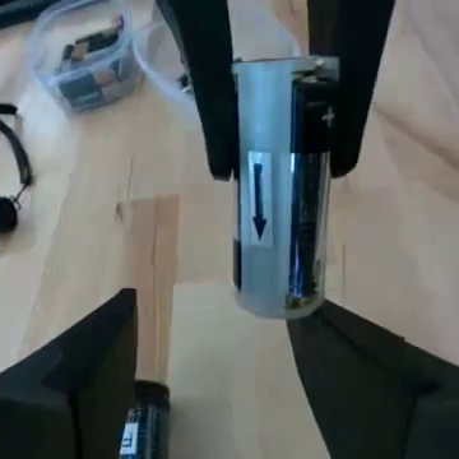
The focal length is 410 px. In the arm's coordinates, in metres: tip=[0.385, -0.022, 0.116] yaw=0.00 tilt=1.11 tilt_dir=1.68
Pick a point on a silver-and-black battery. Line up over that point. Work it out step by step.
Silver-and-black battery: pixel (278, 191)
Where the gripper would land: (253, 431)
Gap right in the picture ≈ 0.018 m
Gap up in the picture ≈ -0.004 m
Picture right, in the arm's axes = (cos(yaw), sin(yaw)) = (cos(0.00), sin(0.00)) = (1.000, 0.000)
Picture up, in the arm's axes = (-sin(yaw), cos(yaw)) = (0.000, 1.000)
Move = gap right × picture right + gap up × picture up = 0.018 × (1.000, 0.000) + (-0.004) × (0.000, 1.000) = (0.018, -0.004) m
Goal = tip + move = (0.385, -0.022) + (0.018, -0.004) = (0.403, -0.026) m
Distance to move = √(0.018² + (-0.004)²) = 0.018 m
Already lined up (within 0.02 m)? 0.018 < 0.02, so yes
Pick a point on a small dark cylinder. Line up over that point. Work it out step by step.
Small dark cylinder: pixel (142, 427)
Where the gripper would land: (253, 431)
Gap right in the picture ≈ -0.047 m
Gap up in the picture ≈ 0.000 m
Picture right, in the arm's axes = (cos(yaw), sin(yaw)) = (cos(0.00), sin(0.00)) = (1.000, 0.000)
Picture up, in the arm's axes = (-sin(yaw), cos(yaw)) = (0.000, 1.000)
Move = gap right × picture right + gap up × picture up = -0.047 × (1.000, 0.000) + 0.000 × (0.000, 1.000) = (-0.047, 0.000) m
Goal = tip + move = (0.385, -0.022) + (-0.047, 0.000) = (0.338, -0.022) m
Distance to move = √((-0.047)² + 0.000²) = 0.047 m
Already lined up (within 0.02 m)? 0.047 ≥ 0.02, so no
